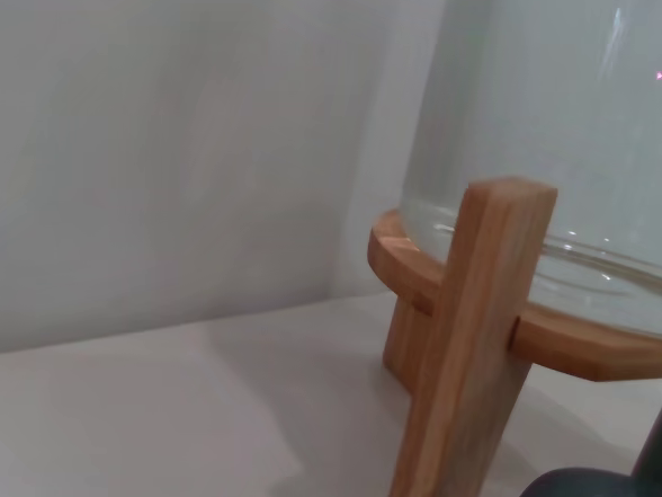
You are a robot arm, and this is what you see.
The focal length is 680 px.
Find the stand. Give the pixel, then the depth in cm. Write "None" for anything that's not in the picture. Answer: x=471, y=345, 19.4 cm
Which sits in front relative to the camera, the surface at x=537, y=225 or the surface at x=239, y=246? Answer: surface at x=537, y=225
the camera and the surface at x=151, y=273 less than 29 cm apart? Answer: no
